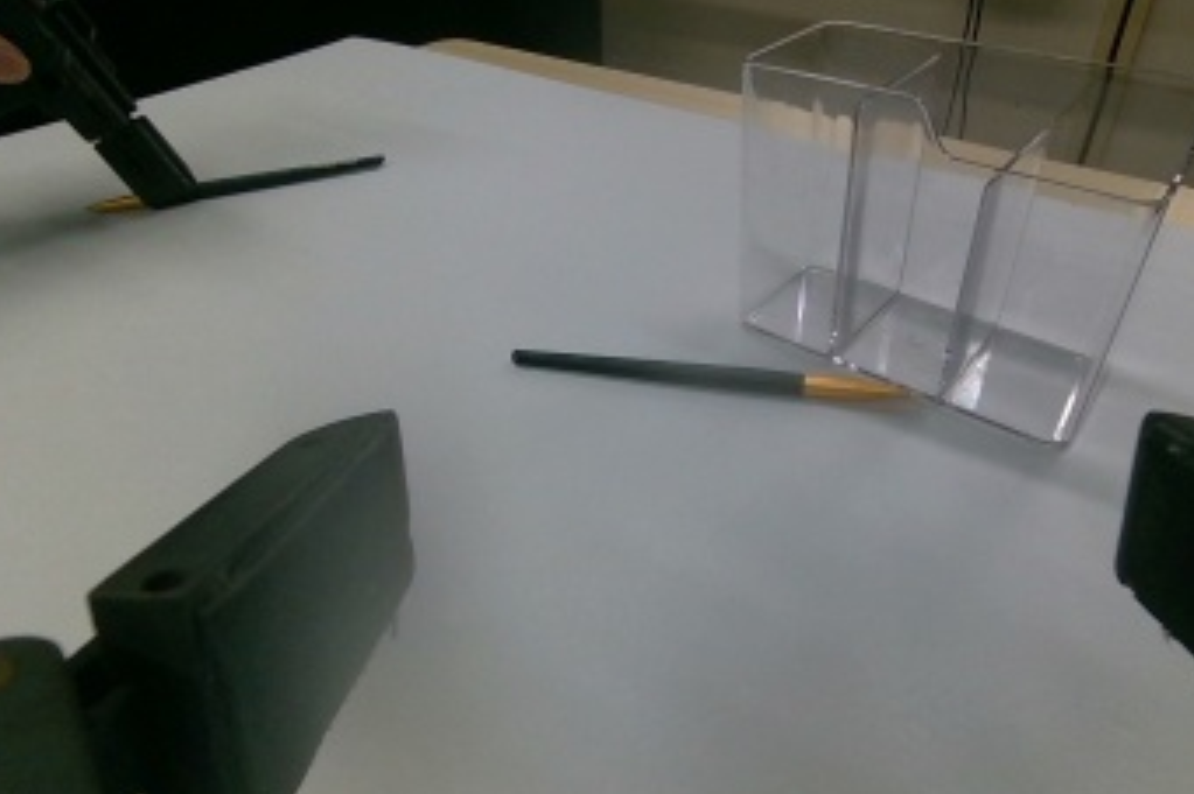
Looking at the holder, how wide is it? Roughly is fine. Somewhere near 0.12 m.
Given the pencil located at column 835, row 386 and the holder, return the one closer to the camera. The closer one is the holder.
